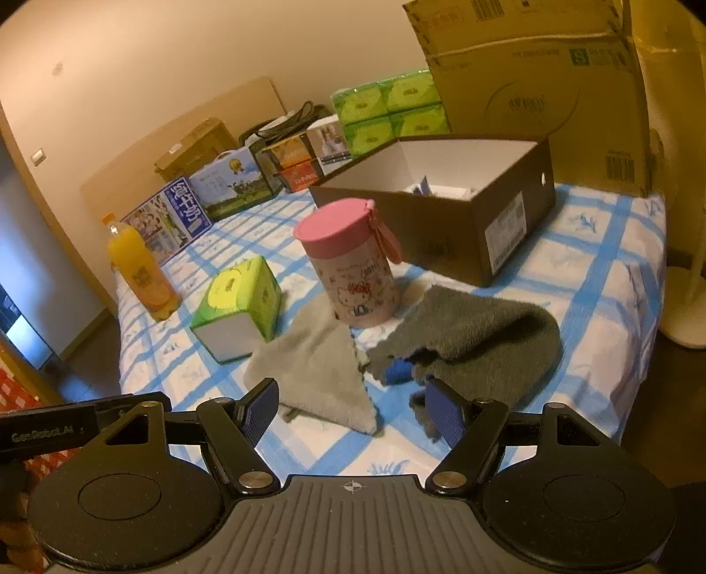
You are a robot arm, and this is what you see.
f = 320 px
Looking at pixel 479,250 and pixel 509,481, the camera sits closer to pixel 509,481.
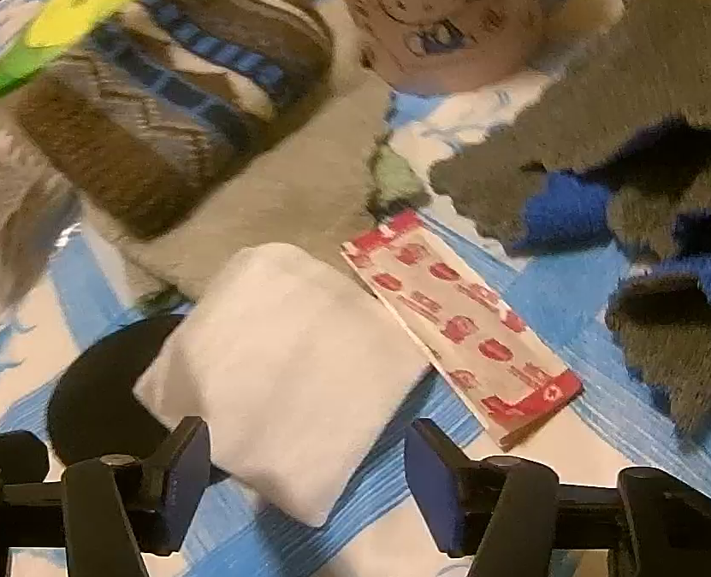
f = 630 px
Looking at pixel 252,462 and pixel 79,403, the camera sits closer to pixel 252,462.
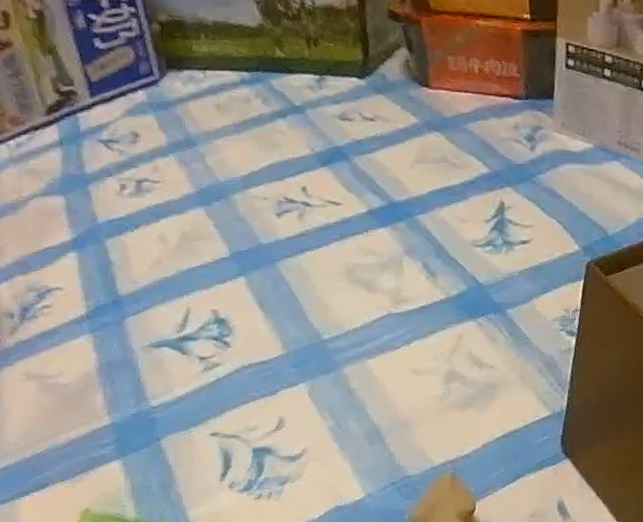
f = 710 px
Looking at pixel 478,184 and pixel 283,104, the camera sits closer to pixel 478,184.
